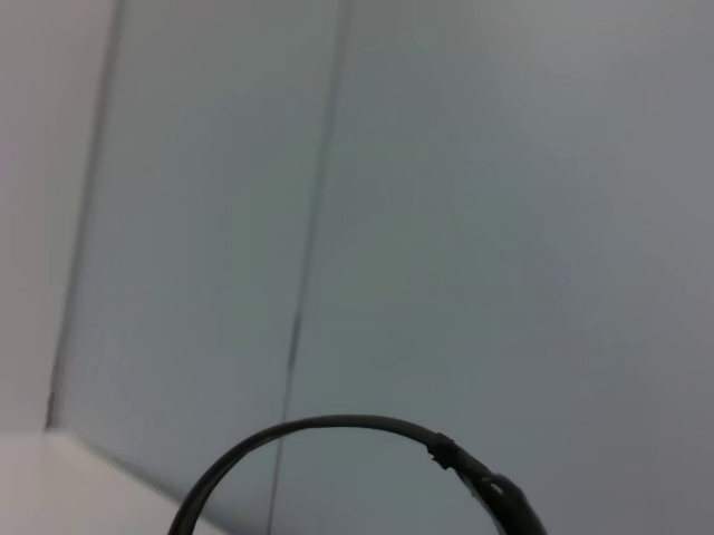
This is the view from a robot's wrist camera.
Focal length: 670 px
Q1. Is the spot at pixel column 385, row 310 farther from the camera than the spot at pixel column 290, row 88, or is it the other way around?
[a] the spot at pixel column 290, row 88
[b] the spot at pixel column 385, row 310
A1. [a]

Q2. I'd like the distance from the camera to the spot at pixel column 318, row 219.
[a] 32 cm
[b] 10 cm
[c] 18 cm
[d] 57 cm
A2. [d]

Q3. By what amount is the spot at pixel column 96, row 207 deeper than the spot at pixel column 514, row 146?
[a] 35 cm
[b] 16 cm
[c] 8 cm
[d] 4 cm
A3. [a]

Q4. Range to the spot at pixel column 22, row 213?
[a] 113 cm
[b] 252 cm
[c] 76 cm
[d] 169 cm
A4. [c]

Q5. Distance between the spot at pixel column 279, row 37 and the spot at pixel column 22, row 213 please
[a] 37 cm
[b] 17 cm
[c] 8 cm
[d] 4 cm
A5. [a]

Q6. Give the depth of the spot at pixel column 279, row 37 relative to the camera.
[a] 301 cm
[b] 62 cm
[c] 661 cm
[d] 137 cm
A6. [b]

